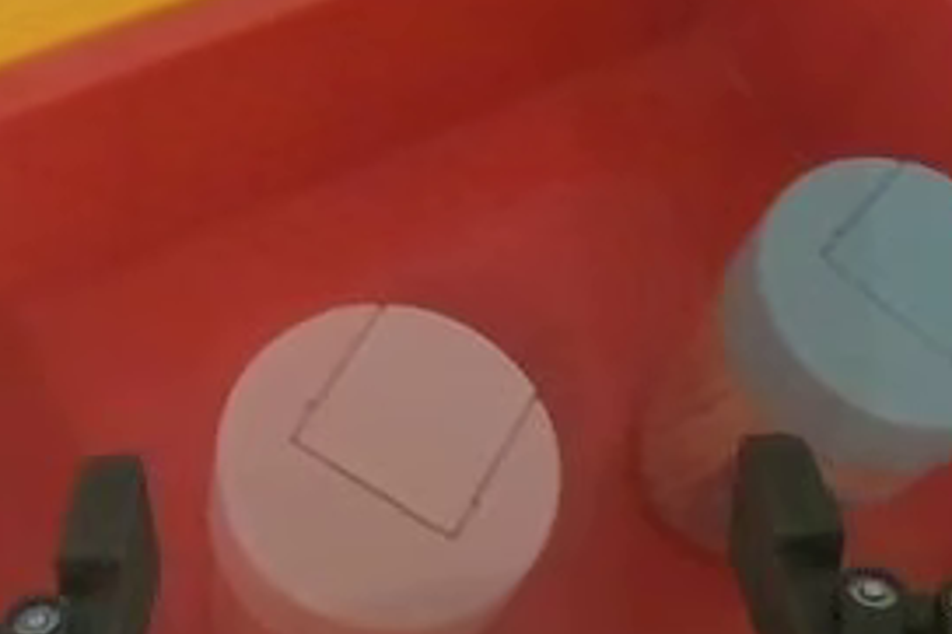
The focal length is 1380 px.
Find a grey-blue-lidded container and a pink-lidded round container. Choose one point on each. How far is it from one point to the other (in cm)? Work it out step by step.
Grey-blue-lidded container: at (883, 309), depth ≈ 21.5 cm
Pink-lidded round container: at (386, 485), depth ≈ 19.1 cm
Gap in the image plane ≈ 8.1 cm
Depth gap = 21.5 − 19.1 = 2.4 cm
Distance = √(gap in the image plane² + depth gap²) = √(8.1² + 2.4²) = 8.4 cm
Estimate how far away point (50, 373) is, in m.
0.277
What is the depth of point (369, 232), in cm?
30.1
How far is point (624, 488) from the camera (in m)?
0.279
